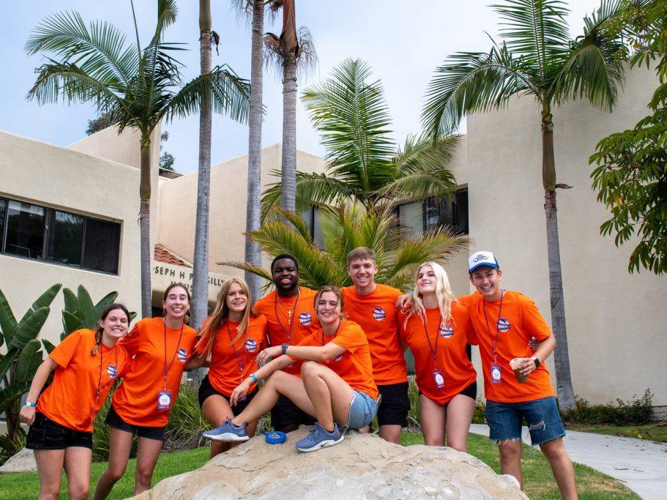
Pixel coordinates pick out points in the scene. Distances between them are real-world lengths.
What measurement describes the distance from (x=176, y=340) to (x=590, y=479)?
462cm

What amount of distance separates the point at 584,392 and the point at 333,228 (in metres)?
6.11

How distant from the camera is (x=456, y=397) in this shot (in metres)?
5.56

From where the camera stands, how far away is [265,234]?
12.2 meters

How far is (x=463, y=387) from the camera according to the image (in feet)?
18.4

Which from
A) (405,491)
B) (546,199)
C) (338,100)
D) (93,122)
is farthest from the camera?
(93,122)

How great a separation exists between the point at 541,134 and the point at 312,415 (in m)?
12.7

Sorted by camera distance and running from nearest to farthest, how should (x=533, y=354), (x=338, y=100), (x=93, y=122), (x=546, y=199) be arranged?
(x=533, y=354) < (x=546, y=199) < (x=338, y=100) < (x=93, y=122)

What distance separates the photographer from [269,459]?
17.1ft

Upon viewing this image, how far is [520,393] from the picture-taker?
17.5 feet

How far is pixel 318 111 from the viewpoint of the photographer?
1768 cm

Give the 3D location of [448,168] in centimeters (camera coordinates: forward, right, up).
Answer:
(1879, 284, 201)

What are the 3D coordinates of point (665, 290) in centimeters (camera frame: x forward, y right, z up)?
(1424, 620, -75)

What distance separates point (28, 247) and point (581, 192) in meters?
11.6

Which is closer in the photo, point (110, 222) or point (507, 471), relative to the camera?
point (507, 471)

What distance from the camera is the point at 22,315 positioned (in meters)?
15.2

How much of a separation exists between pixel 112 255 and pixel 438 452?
13.8 metres

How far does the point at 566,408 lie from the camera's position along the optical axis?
14184mm

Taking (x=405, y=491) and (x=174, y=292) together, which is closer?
(x=405, y=491)

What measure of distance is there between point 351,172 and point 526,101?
13.9 ft

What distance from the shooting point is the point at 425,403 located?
569cm

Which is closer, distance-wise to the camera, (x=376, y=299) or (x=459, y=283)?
(x=376, y=299)

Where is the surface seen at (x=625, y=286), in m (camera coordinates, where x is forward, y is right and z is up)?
(14.77, 5.66, -0.71)
